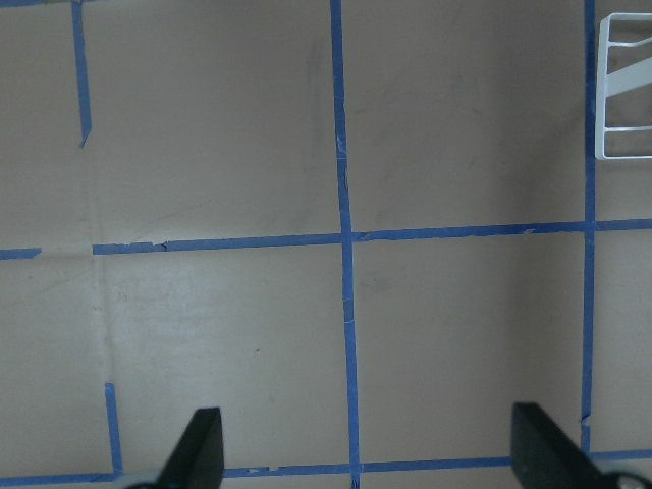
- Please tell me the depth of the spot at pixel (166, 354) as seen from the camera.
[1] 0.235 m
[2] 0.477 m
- 2
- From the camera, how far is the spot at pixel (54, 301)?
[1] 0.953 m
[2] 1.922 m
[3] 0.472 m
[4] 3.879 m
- 3
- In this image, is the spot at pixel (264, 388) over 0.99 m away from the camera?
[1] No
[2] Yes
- 1
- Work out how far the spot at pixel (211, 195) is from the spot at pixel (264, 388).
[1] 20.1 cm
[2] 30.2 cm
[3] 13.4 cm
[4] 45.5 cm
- 1
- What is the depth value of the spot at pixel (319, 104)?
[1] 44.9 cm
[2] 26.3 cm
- 1
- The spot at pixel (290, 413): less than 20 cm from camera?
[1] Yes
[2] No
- 2
